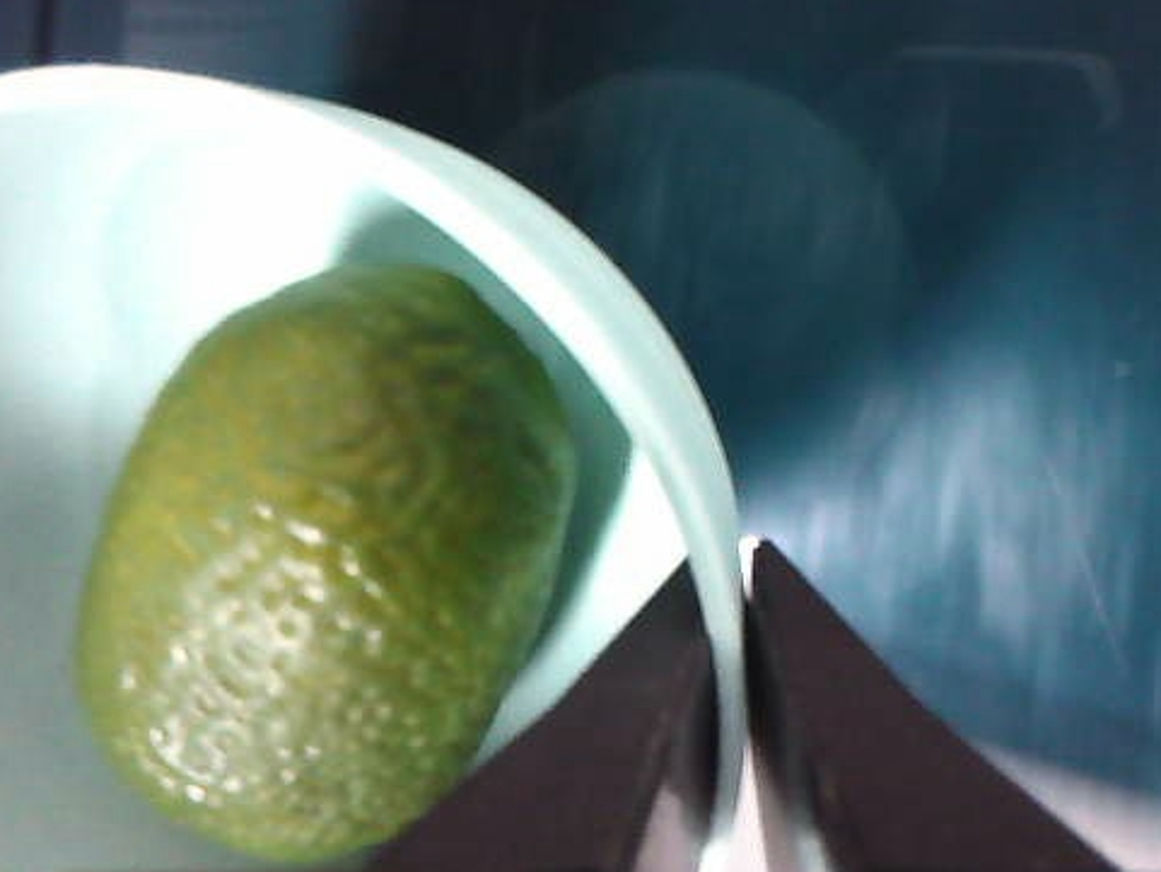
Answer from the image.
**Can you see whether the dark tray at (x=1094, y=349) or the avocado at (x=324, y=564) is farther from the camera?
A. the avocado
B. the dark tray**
B

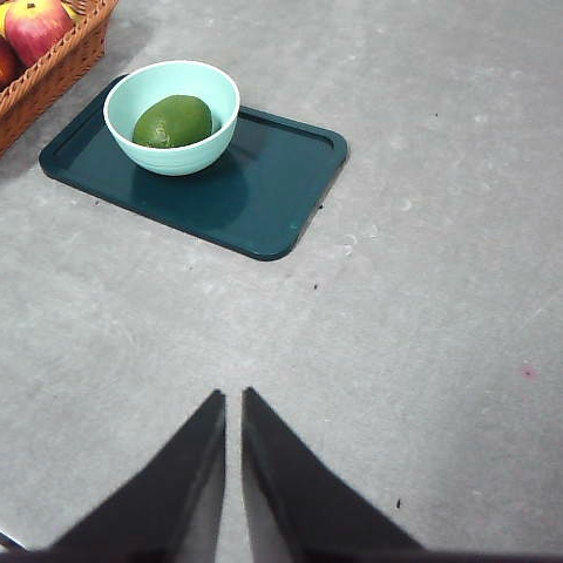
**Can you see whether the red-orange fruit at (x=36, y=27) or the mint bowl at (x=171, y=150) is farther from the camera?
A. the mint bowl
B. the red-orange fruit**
B

